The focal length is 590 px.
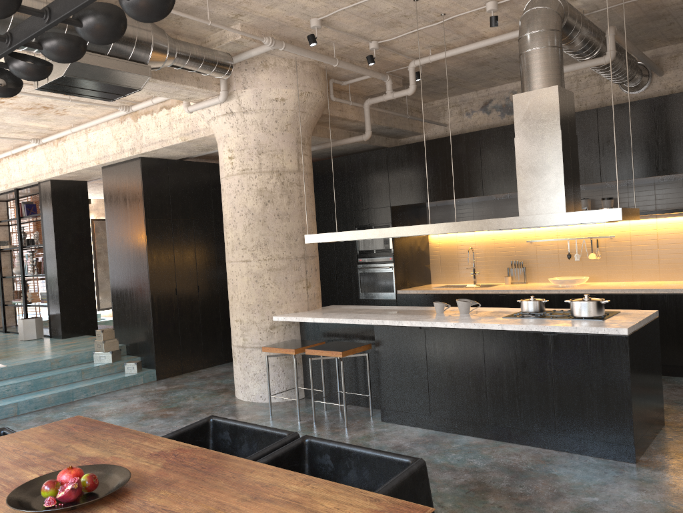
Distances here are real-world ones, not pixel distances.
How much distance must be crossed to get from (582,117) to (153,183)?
5.52m

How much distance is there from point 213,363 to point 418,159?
13.7ft

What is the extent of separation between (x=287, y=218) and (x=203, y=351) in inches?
123

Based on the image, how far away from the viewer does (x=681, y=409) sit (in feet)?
17.3

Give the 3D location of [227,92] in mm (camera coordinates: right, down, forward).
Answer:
(-1169, -1683, 6078)

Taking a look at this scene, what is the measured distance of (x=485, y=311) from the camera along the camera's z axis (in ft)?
18.1

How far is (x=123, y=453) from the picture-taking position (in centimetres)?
274

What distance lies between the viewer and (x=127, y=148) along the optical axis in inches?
310

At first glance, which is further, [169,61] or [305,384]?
[305,384]

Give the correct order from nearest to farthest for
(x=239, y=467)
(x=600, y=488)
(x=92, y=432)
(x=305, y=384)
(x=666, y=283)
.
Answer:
1. (x=239, y=467)
2. (x=92, y=432)
3. (x=600, y=488)
4. (x=305, y=384)
5. (x=666, y=283)

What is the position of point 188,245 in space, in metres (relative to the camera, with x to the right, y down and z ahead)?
(-2.19, -0.16, 8.47)

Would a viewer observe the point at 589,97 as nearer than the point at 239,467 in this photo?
No

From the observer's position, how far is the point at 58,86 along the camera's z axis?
466cm

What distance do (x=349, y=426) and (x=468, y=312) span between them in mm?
1511

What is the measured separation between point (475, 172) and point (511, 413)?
152 inches

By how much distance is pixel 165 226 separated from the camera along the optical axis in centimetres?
818

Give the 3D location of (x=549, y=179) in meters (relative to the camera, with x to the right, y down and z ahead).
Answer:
(1.64, -0.61, 4.66)

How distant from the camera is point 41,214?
31.9 ft

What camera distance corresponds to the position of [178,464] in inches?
100

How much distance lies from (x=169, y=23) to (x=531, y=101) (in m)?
3.31

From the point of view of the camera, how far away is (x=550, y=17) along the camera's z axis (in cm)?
470

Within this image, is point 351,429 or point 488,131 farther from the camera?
point 488,131

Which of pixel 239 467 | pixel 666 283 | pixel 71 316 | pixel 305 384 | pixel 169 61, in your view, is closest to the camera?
pixel 239 467
